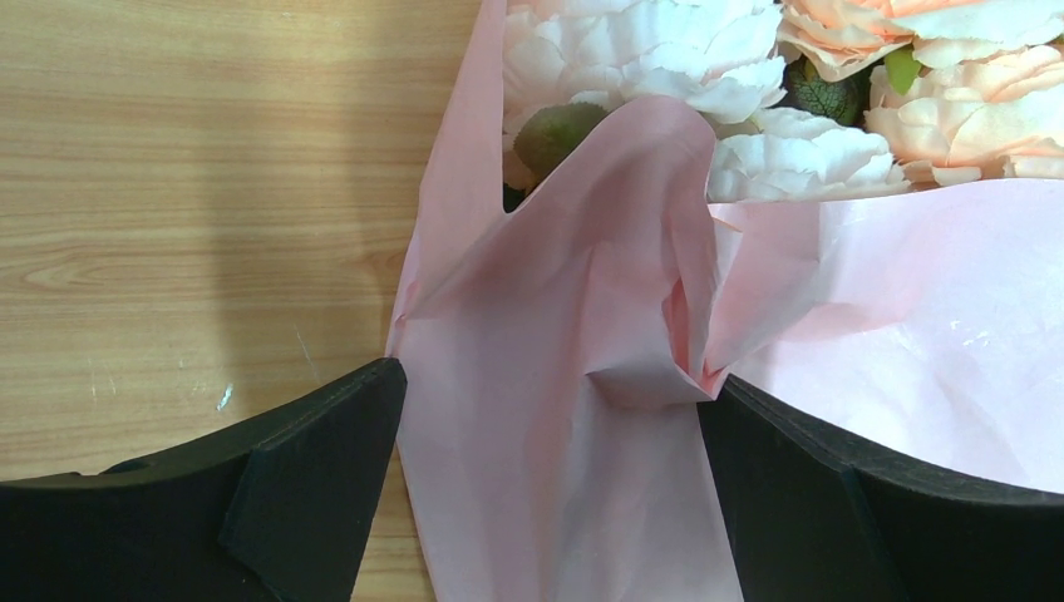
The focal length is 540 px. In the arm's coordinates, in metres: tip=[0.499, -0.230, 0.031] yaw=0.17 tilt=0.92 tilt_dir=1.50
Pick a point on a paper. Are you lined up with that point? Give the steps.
Paper: pixel (585, 304)
Going straight down, the gripper lands at: (539, 373)
Offset right in the image ≈ 0.003 m
Offset up in the image ≈ 0.020 m
Image right, in the arm's axes = (cos(yaw), sin(yaw)) = (cos(0.17), sin(0.17)) = (0.986, 0.169)
Image up, in the arm's axes = (-sin(yaw), cos(yaw)) = (-0.169, 0.986)
Move = offset right · image right + offset up · image up = 0.003 · (0.986, 0.169) + 0.020 · (-0.169, 0.986) = (0.000, 0.020) m
Goal = tip + move = (0.499, -0.230) + (0.000, 0.020) = (0.499, -0.210) m
Length of the move = √(0.000² + 0.020²) = 0.02000 m
Lined up (within 0.02 m)? 0.02000 ≥ 0.02, so no
